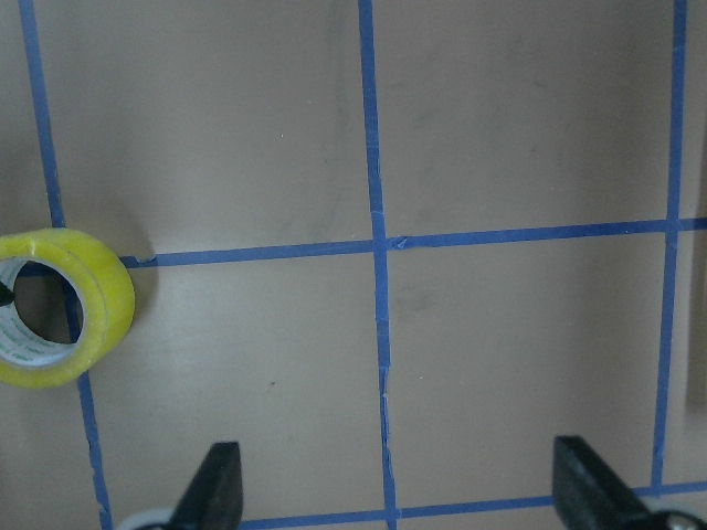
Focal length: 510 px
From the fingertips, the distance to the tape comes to 330 millimeters.
